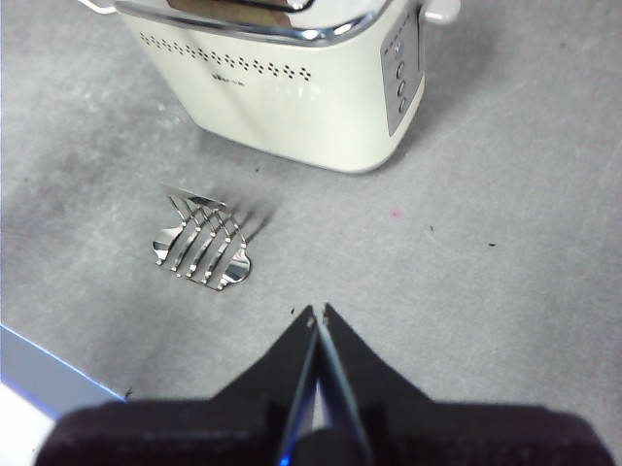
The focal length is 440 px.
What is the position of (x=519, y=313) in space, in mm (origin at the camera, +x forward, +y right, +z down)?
(357, 163, 66)

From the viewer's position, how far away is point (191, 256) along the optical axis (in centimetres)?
44.3

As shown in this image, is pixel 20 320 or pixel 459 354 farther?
pixel 20 320

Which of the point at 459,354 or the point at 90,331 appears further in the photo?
the point at 90,331

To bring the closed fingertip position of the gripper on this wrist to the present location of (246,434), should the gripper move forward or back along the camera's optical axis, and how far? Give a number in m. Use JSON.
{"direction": "back", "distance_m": 0.070}

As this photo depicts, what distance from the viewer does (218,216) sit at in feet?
1.493

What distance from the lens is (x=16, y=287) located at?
471mm

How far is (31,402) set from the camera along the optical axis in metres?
0.420

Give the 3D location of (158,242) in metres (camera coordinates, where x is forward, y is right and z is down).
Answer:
(0.459, -0.167, 0.011)

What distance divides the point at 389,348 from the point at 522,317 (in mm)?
109

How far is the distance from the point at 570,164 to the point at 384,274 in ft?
0.649

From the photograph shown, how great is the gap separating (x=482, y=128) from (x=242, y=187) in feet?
0.831

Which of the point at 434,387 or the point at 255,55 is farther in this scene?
the point at 434,387

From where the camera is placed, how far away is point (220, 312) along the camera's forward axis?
1.349ft

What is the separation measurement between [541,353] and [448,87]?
0.283 meters

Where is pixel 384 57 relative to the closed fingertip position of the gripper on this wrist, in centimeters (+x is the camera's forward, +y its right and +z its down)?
(20.0, 4.7, -15.8)

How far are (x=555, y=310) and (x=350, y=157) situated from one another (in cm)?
21.4

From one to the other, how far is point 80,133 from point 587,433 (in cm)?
62.1

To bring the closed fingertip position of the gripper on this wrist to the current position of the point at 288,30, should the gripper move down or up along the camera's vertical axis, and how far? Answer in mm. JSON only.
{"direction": "up", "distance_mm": 164}

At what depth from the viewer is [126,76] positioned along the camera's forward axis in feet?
1.924

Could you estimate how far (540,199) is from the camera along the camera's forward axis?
0.395 meters

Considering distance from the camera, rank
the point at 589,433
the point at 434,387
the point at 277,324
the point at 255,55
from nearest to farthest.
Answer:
the point at 589,433, the point at 255,55, the point at 434,387, the point at 277,324

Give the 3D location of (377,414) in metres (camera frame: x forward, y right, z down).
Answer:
(0.063, 0.008, 0.026)

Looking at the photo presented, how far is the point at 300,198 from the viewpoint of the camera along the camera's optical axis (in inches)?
17.63

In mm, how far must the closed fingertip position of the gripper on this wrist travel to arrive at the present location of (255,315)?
290

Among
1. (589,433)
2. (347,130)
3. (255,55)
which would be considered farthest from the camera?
(347,130)

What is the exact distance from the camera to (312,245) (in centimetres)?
42.2
